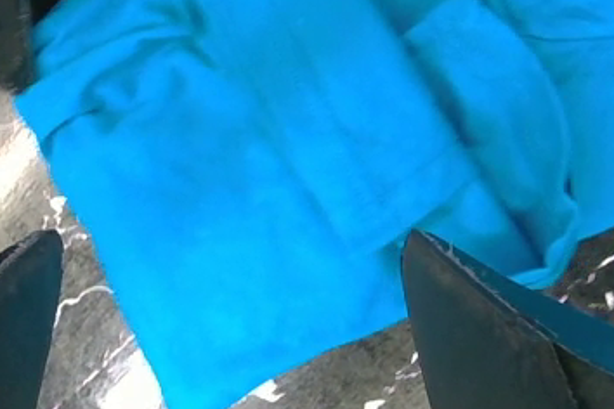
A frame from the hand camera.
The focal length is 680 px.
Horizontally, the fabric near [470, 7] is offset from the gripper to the right.
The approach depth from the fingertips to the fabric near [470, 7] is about 4.7 in.
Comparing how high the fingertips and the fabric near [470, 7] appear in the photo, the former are lower.
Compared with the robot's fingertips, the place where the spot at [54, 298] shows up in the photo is lower.
